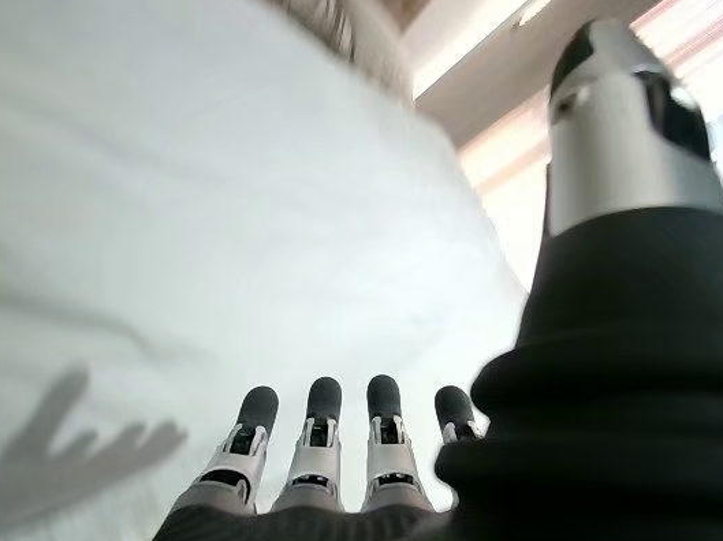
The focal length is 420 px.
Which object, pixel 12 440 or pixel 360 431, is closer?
pixel 12 440

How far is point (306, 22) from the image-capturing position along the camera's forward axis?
122.1 centimetres

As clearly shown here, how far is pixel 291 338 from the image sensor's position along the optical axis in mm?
373

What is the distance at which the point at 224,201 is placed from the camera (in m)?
0.401

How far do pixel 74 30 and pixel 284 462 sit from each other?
16.62 inches

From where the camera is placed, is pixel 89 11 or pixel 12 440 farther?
pixel 89 11

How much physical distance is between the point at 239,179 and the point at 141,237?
0.411 ft

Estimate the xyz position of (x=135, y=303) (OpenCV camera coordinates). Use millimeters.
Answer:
(-170, 26, 313)

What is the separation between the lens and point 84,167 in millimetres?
337

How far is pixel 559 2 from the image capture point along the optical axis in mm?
2544

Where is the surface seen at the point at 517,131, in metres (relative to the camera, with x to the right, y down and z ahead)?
(1.098, -0.974, 3.036)

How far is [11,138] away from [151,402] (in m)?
0.226

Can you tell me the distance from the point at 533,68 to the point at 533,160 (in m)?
0.591

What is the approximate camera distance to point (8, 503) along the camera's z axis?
26.6 cm

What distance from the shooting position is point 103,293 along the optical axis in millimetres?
306

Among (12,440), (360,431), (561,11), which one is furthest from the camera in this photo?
(561,11)

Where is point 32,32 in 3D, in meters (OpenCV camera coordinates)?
(-0.277, -0.201, 0.357)

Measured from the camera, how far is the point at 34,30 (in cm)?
36.0

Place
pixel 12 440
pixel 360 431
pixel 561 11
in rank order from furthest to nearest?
pixel 561 11 > pixel 360 431 > pixel 12 440

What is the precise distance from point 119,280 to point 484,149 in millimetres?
3214

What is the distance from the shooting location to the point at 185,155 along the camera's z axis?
39.7 cm

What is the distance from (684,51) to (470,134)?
1.274m

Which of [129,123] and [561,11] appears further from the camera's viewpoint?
[561,11]
